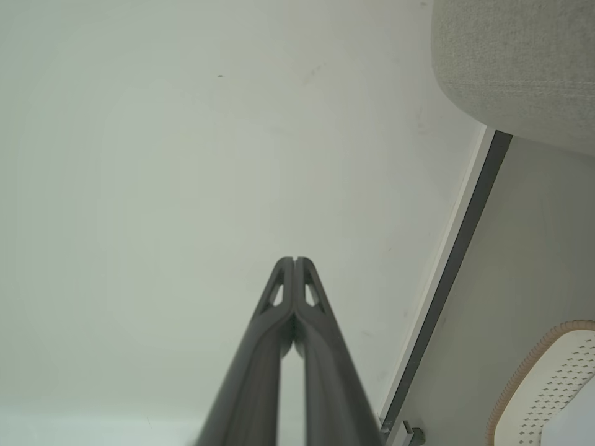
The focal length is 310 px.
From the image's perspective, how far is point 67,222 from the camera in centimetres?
64.0

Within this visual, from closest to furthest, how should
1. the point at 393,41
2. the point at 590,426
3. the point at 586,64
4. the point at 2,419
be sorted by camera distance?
the point at 586,64
the point at 590,426
the point at 393,41
the point at 2,419

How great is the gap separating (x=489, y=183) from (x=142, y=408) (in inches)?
46.14

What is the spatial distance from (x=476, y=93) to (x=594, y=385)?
43.1cm

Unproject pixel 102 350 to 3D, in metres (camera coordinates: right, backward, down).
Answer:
(-0.538, -0.792, 0.351)

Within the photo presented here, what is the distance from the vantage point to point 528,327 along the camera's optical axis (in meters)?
0.547

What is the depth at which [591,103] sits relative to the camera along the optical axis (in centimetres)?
17.7

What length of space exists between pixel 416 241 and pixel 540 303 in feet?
0.904

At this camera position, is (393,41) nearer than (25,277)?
Yes

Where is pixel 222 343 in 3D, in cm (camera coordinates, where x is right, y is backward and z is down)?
(-21.1, -82.0, 33.7)

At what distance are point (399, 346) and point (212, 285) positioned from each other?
1.900 feet

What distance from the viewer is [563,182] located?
0.512 metres

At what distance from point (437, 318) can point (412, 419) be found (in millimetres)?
373

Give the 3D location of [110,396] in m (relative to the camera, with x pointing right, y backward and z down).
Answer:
(-0.575, -0.868, 0.530)

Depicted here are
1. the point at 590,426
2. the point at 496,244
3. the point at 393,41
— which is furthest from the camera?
the point at 496,244

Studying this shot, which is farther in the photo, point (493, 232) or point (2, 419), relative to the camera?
point (2, 419)

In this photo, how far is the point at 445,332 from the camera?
79.9 cm

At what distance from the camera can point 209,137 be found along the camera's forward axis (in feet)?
1.961

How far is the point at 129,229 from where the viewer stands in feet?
2.168

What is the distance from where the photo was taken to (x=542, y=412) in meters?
0.412

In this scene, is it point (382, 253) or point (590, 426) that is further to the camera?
point (382, 253)

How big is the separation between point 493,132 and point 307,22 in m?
0.424

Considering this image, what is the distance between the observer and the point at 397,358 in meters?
0.900
